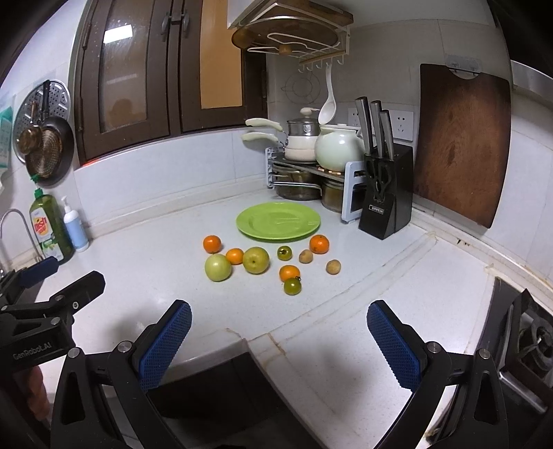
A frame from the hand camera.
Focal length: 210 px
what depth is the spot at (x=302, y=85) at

The spot at (x=302, y=85) sits about 64.4 cm away.

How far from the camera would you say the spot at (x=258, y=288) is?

Maybe 36.1 cm.

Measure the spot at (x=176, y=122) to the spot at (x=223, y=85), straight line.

That's roughly 23.4 cm.

